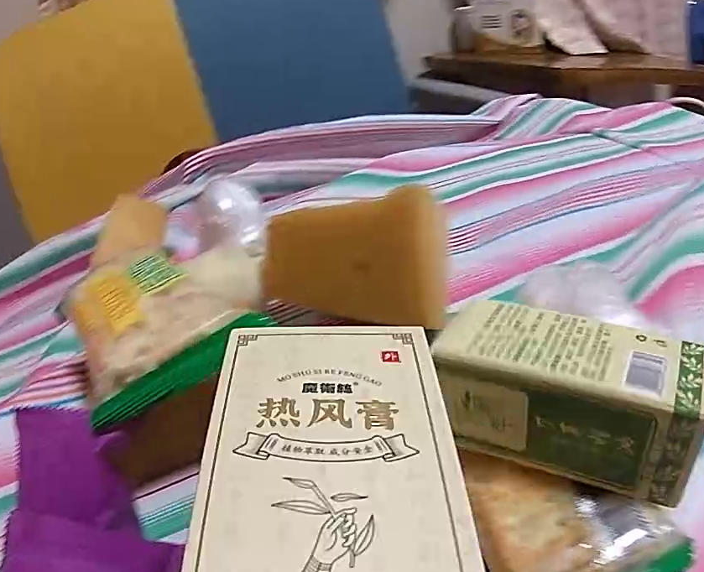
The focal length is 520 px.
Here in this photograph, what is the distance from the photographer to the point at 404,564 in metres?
0.07

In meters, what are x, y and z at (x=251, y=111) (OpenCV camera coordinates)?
(-0.174, -0.322, 0.882)

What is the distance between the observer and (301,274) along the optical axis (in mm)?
220

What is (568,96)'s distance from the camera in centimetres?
83.2

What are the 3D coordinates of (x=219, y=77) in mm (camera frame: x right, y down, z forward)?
(-228, -385, 855)

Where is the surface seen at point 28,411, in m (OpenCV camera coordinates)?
(-0.117, 0.040, 0.156)

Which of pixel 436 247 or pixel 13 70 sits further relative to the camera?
pixel 13 70

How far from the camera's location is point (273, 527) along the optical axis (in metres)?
0.08

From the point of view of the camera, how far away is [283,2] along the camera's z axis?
86.4cm

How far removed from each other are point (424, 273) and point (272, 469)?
124 millimetres

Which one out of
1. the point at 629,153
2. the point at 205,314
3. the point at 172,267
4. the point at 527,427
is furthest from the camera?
the point at 629,153

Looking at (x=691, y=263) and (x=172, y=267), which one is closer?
(x=172, y=267)

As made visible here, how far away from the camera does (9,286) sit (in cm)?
37.1

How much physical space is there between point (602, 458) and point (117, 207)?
27.5cm

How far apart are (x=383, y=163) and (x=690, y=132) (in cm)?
36.5

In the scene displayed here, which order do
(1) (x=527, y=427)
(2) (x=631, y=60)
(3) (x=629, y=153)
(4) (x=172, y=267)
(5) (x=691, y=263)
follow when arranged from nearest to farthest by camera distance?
(1) (x=527, y=427), (4) (x=172, y=267), (5) (x=691, y=263), (3) (x=629, y=153), (2) (x=631, y=60)

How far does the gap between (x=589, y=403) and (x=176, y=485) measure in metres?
0.14

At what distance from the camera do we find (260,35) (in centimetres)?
86.1

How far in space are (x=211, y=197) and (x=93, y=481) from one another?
190 mm

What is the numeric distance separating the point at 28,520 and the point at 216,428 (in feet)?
0.28

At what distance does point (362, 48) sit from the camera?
3.009 ft

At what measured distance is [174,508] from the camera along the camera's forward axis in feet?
0.52

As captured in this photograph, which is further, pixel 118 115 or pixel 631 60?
pixel 631 60
